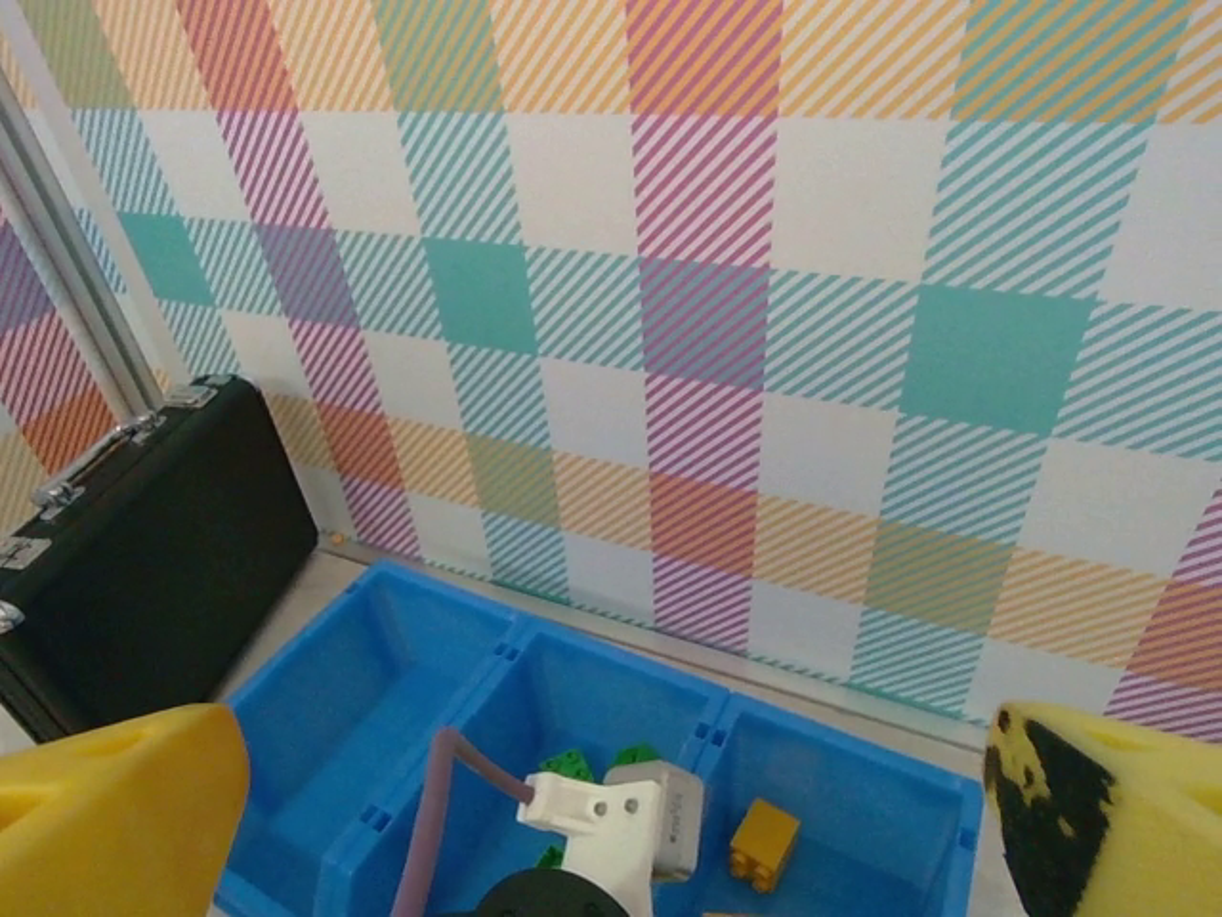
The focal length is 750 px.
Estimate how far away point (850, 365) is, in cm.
47.5
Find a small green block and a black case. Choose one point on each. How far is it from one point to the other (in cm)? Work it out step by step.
Small green block: at (575, 759), depth ≈ 55.3 cm
Black case: at (159, 554), depth ≈ 56.9 cm
Gap across the image ≈ 35.2 cm
Depth gap = 56.9 - 55.3 = 1.6 cm
Distance = √(gap across the image² + depth gap²) = √(35.2² + 1.6²) = 35.2 cm
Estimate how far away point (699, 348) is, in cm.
51.4
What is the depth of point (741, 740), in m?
0.483
